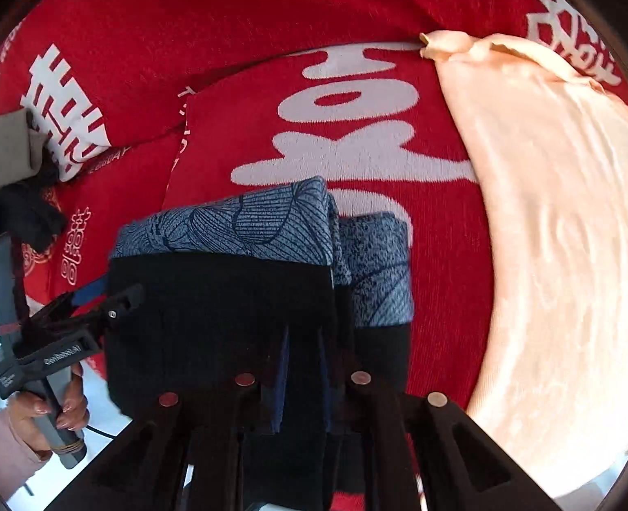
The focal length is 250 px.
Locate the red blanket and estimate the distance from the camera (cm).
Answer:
(431, 193), 14.9 cm

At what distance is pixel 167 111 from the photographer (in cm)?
30.3

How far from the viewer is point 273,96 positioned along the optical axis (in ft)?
0.747

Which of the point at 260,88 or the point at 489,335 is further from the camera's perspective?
the point at 260,88

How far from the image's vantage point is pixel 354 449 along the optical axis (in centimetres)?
9.4

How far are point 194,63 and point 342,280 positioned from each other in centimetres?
32.0

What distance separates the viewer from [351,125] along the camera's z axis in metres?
0.185

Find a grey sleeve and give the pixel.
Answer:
[3, 148]

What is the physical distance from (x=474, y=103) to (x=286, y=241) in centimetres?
19.0

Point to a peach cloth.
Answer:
[554,233]

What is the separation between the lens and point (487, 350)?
0.113 metres

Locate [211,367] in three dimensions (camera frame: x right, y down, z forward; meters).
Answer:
(-0.057, 0.062, 0.121)

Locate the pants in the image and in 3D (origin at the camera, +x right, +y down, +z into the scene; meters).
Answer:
(219, 315), at (-0.050, 0.032, 0.124)

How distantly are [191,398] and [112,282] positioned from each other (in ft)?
0.608

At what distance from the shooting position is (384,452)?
0.046 metres

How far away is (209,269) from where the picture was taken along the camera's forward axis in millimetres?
131

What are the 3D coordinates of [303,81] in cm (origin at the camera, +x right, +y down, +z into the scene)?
(-0.8, -18.1, 21.6)

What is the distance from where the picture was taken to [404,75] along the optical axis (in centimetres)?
17.8

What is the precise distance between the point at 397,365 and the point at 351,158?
14.4 cm

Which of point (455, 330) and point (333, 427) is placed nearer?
point (333, 427)

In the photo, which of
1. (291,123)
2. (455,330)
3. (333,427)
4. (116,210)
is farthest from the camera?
(116,210)
